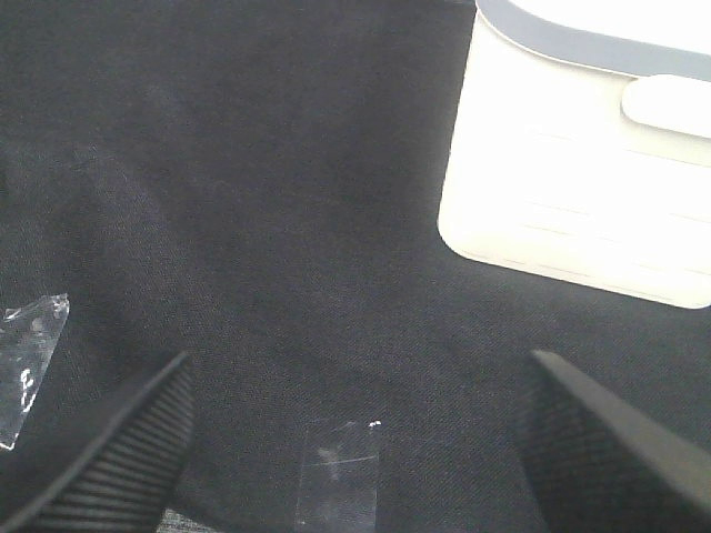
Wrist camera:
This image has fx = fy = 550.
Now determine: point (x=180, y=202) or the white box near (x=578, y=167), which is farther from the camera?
point (x=180, y=202)
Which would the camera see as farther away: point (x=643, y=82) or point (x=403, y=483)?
point (x=403, y=483)
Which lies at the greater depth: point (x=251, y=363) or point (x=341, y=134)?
point (x=341, y=134)
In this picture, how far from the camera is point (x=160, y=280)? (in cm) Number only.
37
